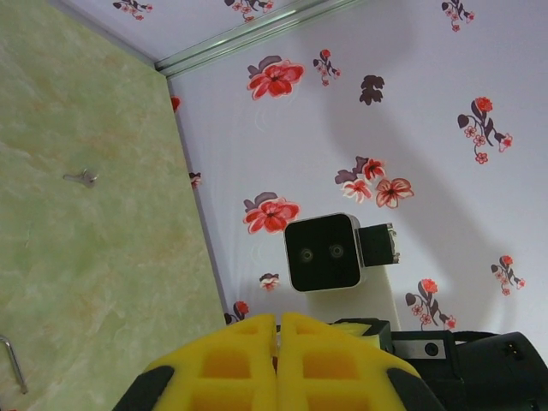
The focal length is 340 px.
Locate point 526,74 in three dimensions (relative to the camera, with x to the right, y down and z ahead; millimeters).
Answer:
(436, -225, 576)

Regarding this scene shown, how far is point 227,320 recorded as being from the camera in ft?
2.37

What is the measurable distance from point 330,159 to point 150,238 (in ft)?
1.20

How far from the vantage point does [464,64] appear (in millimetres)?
599

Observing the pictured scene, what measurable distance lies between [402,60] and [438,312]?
47.7cm

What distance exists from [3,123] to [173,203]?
0.29 metres

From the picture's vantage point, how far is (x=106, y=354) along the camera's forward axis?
15.00 inches

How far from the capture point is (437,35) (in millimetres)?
606

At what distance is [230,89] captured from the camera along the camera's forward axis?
0.70 metres

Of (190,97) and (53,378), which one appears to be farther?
(190,97)

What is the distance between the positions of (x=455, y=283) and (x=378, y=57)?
17.56 inches

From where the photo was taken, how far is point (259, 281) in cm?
70.4

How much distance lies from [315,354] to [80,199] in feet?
1.36

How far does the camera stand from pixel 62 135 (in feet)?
1.32

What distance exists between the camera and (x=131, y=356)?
41.6 cm

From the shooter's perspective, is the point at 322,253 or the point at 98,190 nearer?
the point at 322,253

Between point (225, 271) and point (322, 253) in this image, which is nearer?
point (322, 253)

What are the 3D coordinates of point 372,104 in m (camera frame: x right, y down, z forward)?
(0.189, -0.193, 0.640)

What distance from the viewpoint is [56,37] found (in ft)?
1.43

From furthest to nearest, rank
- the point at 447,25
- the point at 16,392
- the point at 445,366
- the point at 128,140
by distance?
the point at 447,25, the point at 128,140, the point at 16,392, the point at 445,366

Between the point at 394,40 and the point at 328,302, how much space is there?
1.934 feet

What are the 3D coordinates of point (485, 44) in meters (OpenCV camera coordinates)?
(0.374, -0.283, 0.589)

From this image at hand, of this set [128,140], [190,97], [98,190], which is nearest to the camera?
[98,190]
